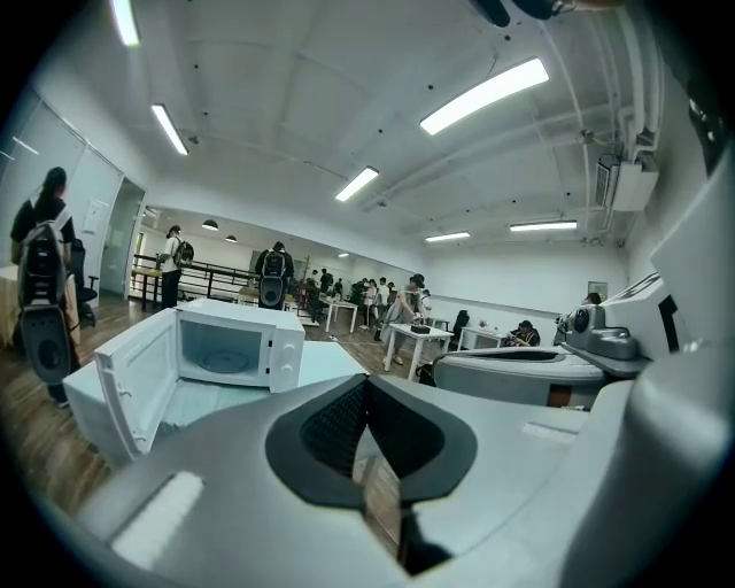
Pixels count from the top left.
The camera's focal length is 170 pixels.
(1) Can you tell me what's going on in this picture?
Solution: A wide fisheye view shows a busy white-walled room with several people standing or sitting around tables, an open white microwave nearby, and a grey gripper with black fingers in the foreground.
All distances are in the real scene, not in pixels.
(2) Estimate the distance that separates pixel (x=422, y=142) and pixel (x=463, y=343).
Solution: Estimated: 4.8 meters.
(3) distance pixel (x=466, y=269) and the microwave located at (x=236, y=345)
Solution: The distance is about 5.6 meters.
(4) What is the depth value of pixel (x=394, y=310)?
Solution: 2.8 meters, roughly.
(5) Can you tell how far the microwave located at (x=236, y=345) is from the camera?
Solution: It's roughly 0.6 meters from the lens.
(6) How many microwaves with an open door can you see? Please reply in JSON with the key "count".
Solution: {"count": 1}
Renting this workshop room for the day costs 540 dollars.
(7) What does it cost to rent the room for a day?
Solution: Renting the room for the day costs 540 dollars.
